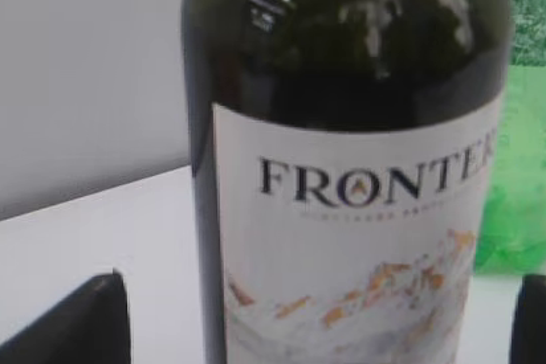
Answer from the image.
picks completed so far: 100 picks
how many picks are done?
100 picks
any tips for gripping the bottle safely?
Treat it as glass: close the gripper gently around the body, keep it upright and don't knock it over.
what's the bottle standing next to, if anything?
There's a bright green, plastic-looking item behind it on the right.
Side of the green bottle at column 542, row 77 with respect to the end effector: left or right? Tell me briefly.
For the green bottle at column 542, row 77, it's right.
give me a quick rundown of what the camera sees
A dark glass bottle with a pale label showing mountain artwork fills the middle of the view, on a white surface. A green item sits at the right behind it, and there's a plain grey-white wall at the back left. Dark gripper fingertips show at the lower left and right edges.
